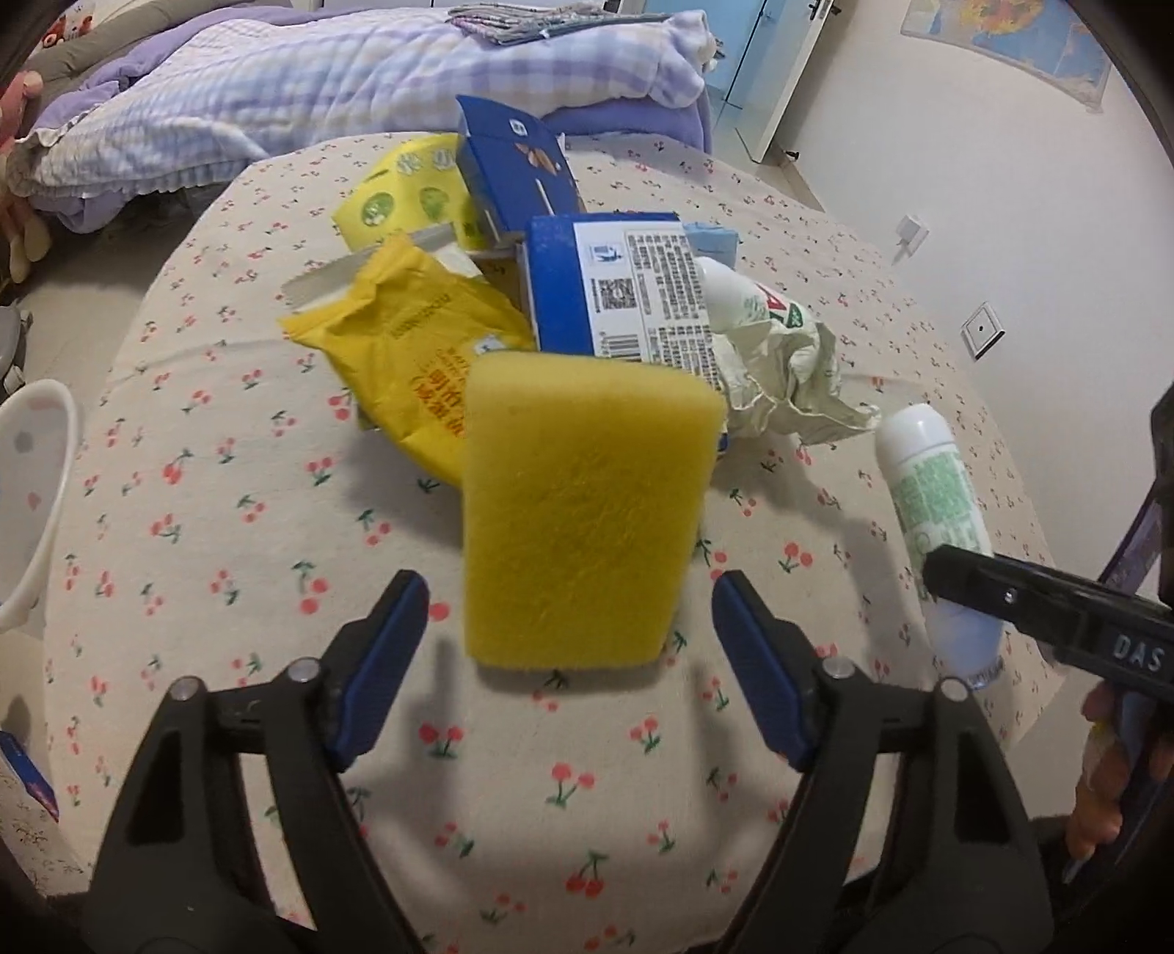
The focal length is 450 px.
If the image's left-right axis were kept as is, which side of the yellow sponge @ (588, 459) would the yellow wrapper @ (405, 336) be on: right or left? Left
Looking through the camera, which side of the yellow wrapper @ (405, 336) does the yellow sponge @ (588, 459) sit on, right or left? Right
